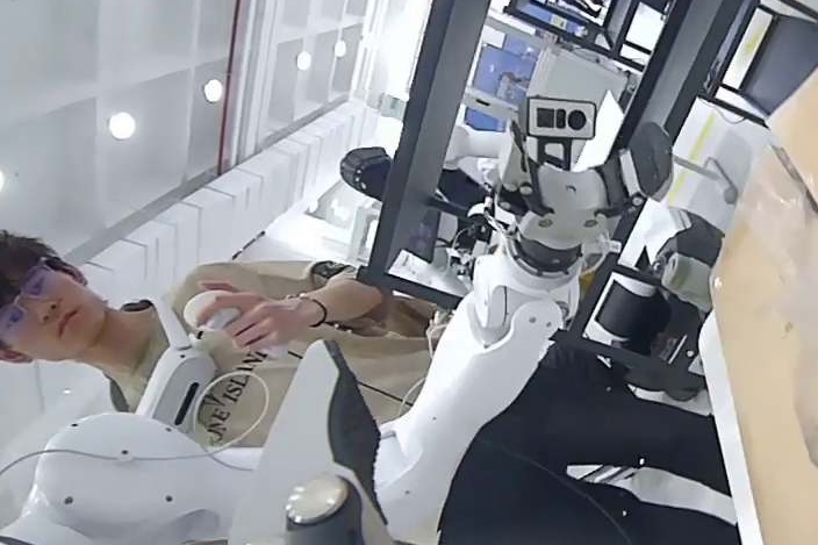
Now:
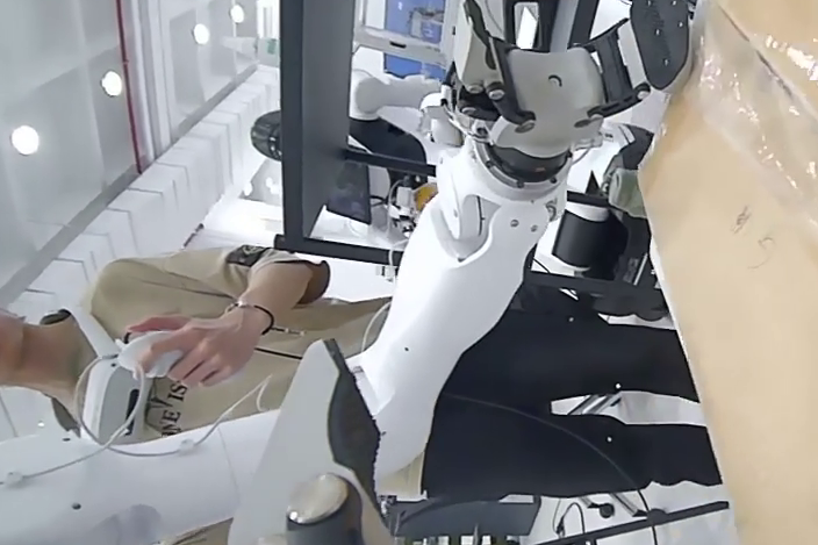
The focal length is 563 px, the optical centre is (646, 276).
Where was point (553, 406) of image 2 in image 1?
[569, 469]
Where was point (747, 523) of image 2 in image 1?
out of view
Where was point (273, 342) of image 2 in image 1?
hidden
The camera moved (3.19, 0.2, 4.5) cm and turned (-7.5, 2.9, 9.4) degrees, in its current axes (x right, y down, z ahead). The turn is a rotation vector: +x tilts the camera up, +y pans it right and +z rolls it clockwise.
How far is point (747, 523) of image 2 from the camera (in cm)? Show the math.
Same point in image 1: out of view, so can't triangulate
Depth ~ 19.8 cm
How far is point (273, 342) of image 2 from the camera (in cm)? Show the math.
Same point in image 1: hidden, so can't triangulate
Depth ~ 87.9 cm
